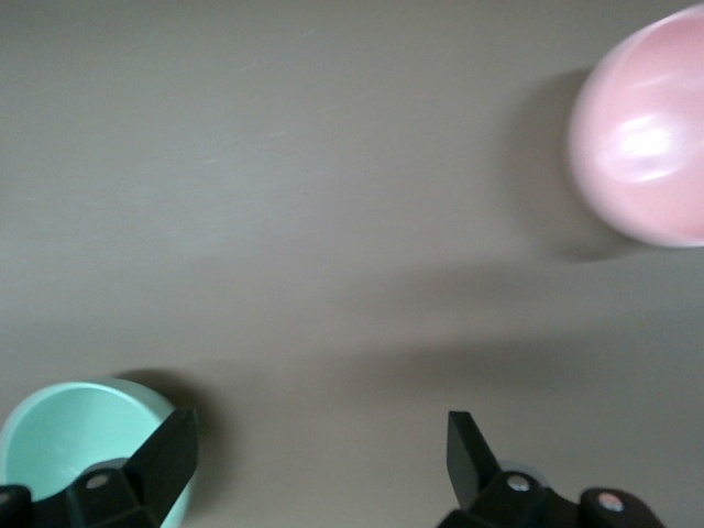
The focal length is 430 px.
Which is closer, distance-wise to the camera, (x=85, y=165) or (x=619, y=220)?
(x=619, y=220)

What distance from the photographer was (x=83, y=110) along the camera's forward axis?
0.332 m

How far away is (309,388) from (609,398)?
22.9cm

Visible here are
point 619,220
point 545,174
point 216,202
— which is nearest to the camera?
point 619,220

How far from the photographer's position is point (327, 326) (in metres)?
0.331

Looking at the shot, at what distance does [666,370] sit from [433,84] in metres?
0.273

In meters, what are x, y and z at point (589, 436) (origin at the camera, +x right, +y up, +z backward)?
(0.179, -0.130, -0.322)

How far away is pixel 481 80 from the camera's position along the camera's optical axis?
12.01 inches

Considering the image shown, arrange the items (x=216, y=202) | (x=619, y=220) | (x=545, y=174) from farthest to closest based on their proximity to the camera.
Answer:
(x=216, y=202) > (x=545, y=174) > (x=619, y=220)

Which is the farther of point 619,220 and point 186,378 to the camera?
point 186,378

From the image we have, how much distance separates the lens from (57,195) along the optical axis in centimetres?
33.9

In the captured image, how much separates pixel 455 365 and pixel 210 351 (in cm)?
19.4

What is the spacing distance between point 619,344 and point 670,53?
199mm

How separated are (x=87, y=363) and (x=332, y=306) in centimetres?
21.2

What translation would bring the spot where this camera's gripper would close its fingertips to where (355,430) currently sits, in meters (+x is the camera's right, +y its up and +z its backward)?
(0.012, -0.071, -0.173)

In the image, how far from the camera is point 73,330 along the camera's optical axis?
34.8cm

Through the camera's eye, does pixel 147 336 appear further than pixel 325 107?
Yes

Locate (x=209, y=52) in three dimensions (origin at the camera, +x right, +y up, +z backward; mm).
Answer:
(-110, 162, -320)

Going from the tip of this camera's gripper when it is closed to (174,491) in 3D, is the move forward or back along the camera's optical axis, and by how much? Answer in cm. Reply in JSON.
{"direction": "back", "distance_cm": 3.4}

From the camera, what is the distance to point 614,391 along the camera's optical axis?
31.8 cm

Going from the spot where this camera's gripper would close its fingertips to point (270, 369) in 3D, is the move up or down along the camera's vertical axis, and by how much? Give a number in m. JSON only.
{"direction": "down", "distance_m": 0.022}

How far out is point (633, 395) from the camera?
317 mm

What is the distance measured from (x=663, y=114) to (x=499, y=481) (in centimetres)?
30.0

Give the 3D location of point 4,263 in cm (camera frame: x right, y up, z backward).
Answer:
(-28.9, 0.2, -34.8)

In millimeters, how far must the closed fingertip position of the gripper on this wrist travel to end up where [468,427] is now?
57

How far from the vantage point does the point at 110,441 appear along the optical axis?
0.337 meters

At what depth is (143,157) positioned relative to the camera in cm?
33.1
